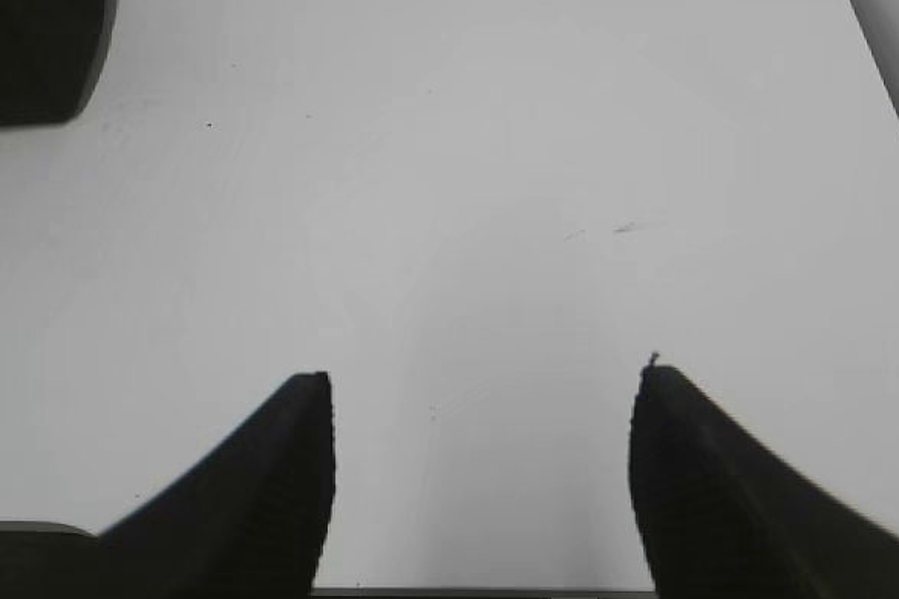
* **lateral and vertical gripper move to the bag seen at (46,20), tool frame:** 22 cm left / 3 cm up
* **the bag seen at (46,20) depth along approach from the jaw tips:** 31 cm
